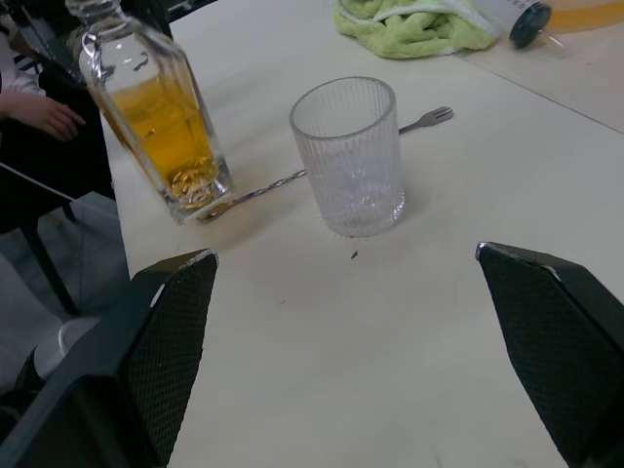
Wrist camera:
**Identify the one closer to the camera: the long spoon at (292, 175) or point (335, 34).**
the long spoon at (292, 175)

